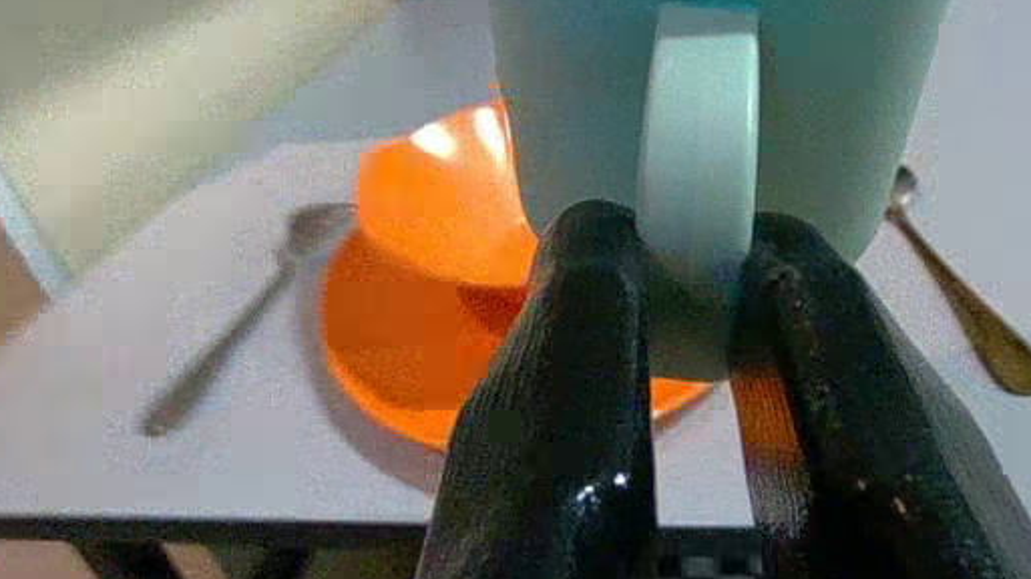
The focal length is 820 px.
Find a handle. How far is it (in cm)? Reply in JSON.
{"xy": [167, 411], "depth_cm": 34.3}
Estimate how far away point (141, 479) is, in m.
0.311
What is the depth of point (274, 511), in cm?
28.7
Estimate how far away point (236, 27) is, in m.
0.700
